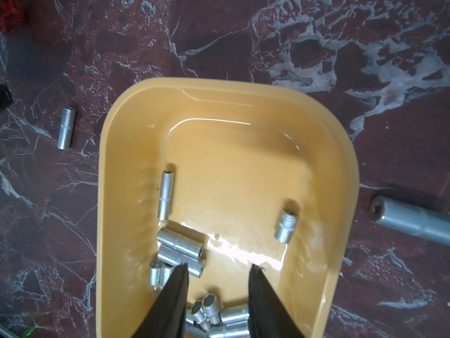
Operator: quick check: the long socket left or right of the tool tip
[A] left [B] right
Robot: [B]
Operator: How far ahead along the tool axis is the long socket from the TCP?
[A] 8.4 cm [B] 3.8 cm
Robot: [B]
